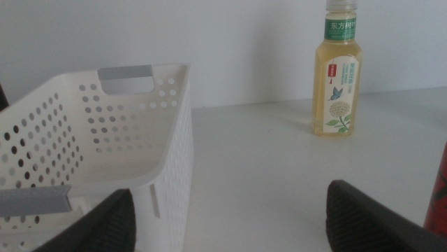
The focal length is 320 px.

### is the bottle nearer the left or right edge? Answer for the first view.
right

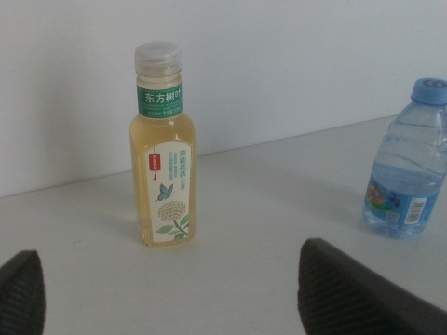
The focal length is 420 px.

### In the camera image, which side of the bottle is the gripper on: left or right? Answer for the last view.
left

